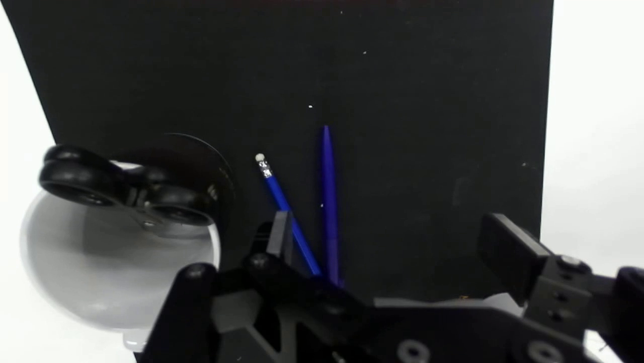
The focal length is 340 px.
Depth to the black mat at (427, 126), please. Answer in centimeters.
Approximately 27.2 centimeters.
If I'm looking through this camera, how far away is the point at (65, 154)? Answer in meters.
Approximately 0.118 meters.
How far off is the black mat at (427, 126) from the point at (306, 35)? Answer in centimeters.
Approximately 11.6 centimeters.
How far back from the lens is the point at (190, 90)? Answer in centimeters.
Approximately 24.1 centimeters.
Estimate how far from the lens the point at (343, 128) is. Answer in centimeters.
Approximately 26.3 centimeters.
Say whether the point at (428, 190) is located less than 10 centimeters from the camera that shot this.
No.
